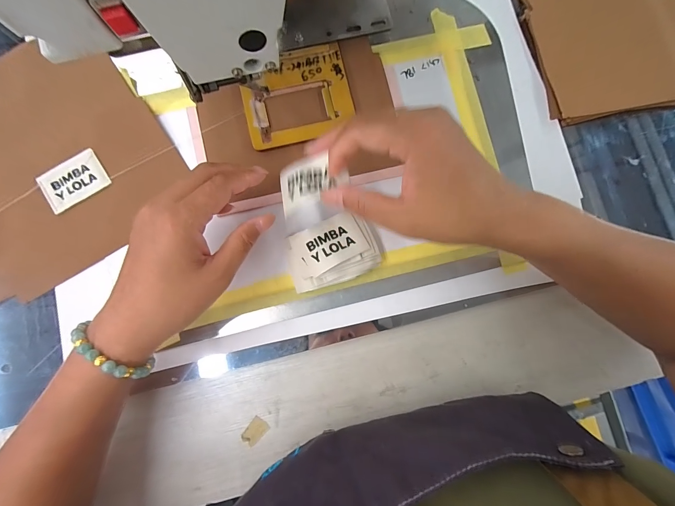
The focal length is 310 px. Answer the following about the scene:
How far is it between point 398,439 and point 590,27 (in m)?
0.47

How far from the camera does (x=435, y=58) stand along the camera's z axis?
32.0cm

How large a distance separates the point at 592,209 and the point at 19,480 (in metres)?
0.50

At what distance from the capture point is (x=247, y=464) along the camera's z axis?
0.948 feet

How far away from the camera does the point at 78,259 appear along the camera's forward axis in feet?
0.96

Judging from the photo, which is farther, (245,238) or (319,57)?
(319,57)

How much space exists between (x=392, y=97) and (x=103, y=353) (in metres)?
0.33

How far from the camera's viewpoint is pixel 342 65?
0.31m

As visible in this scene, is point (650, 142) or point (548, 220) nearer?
point (548, 220)

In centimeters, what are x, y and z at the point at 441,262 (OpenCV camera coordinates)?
(9.9, 0.9, 29.4)

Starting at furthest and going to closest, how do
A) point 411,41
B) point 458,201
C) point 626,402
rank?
point 626,402
point 411,41
point 458,201

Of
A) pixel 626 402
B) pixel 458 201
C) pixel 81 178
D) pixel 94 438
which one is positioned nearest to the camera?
pixel 458 201

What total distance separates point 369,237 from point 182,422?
25.0cm

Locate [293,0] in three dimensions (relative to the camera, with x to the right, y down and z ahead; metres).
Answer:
(-0.043, -0.246, 0.298)

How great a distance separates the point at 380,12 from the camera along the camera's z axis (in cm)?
30.4

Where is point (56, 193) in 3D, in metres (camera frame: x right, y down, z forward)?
(-0.265, -0.056, 0.289)

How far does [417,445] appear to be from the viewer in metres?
0.19

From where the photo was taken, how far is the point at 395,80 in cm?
31.6

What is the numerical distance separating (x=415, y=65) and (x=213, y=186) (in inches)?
9.75

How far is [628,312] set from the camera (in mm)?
218

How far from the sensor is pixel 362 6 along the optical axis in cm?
30.5

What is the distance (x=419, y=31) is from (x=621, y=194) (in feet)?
0.86

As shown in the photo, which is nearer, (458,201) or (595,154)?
(458,201)
